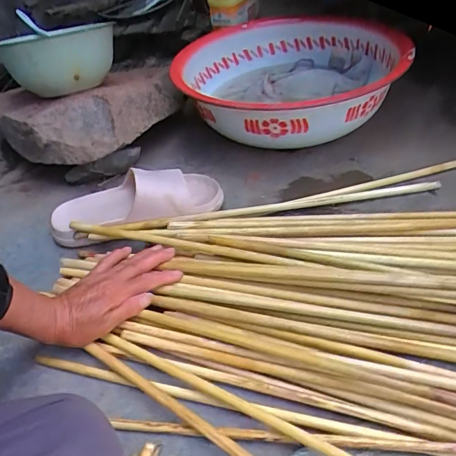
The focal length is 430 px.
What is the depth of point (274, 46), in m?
0.701
